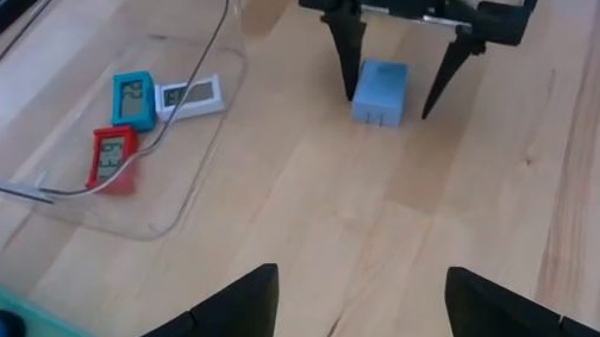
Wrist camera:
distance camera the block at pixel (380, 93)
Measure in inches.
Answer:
around 14.2 inches
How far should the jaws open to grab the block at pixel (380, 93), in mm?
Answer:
around 46 millimetres
